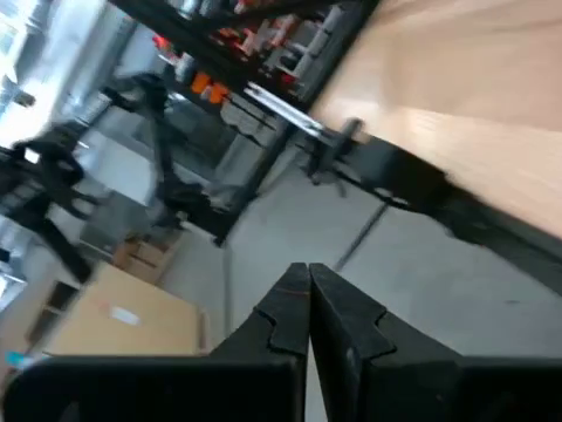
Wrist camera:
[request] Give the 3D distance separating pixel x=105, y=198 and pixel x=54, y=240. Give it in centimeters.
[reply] 463.4 cm
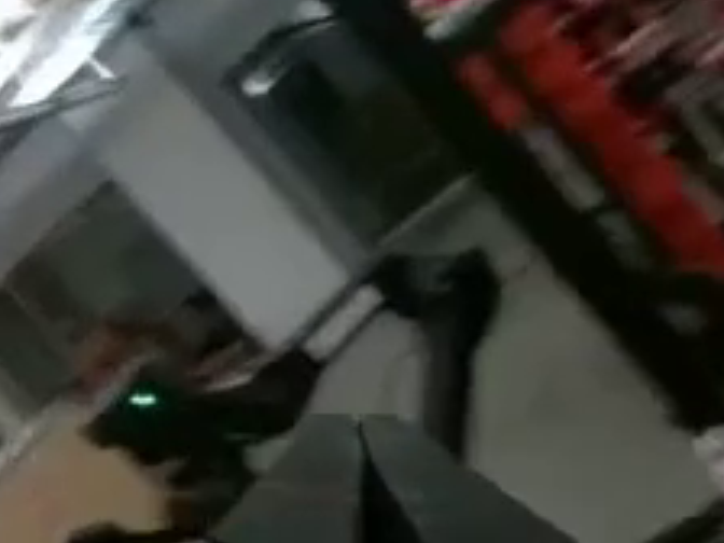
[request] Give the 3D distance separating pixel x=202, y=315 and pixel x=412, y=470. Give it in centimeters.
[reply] 526.6 cm
